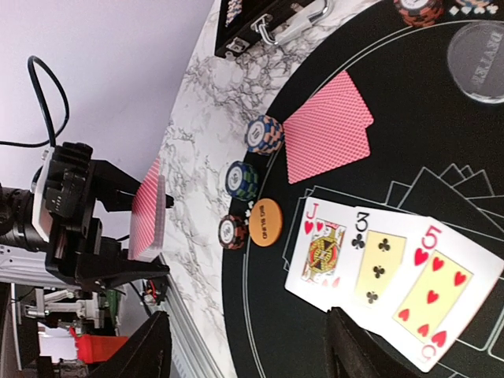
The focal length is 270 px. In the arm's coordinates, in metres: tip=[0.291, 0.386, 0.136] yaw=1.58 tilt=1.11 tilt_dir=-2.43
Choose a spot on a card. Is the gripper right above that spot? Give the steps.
Card: at (442, 285)
Where the gripper would land: (383, 290)
Error right in the picture ≈ 0.043 m
Error up in the picture ≈ 0.001 m
Picture right, in the arm's axes = (cos(yaw), sin(yaw)) = (cos(1.58), sin(1.58)) = (-0.009, 1.000)
Picture up, in the arm's axes = (-sin(yaw), cos(yaw)) = (-1.000, -0.009)
Move = error right · picture right + error up · picture up = 0.043 · (-0.009, 1.000) + 0.001 · (-1.000, -0.009) = (-0.001, 0.043) m
Target = tip + move = (0.291, 0.386) + (-0.001, 0.043) = (0.290, 0.429) m
Length of the move = √((-0.001)² + 0.043²) = 0.043 m
Lined up (within 0.02 m)? 0.043 ≥ 0.02, so no
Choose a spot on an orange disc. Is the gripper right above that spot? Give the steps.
Orange disc: at (266, 220)
Where the gripper would land: (383, 290)
Error right in the picture ≈ -0.118 m
Error up in the picture ≈ 0.070 m
Picture right, in the arm's axes = (cos(yaw), sin(yaw)) = (cos(1.58), sin(1.58)) = (-0.009, 1.000)
Picture up, in the arm's axes = (-sin(yaw), cos(yaw)) = (-1.000, -0.009)
Move = error right · picture right + error up · picture up = -0.118 · (-0.009, 1.000) + 0.070 · (-1.000, -0.009) = (-0.069, -0.119) m
Target = tip + move = (0.291, 0.386) + (-0.069, -0.119) = (0.222, 0.267) m
Length of the move = √((-0.069)² + (-0.119)²) = 0.138 m
Lined up (within 0.02 m)? 0.138 ≥ 0.02, so no
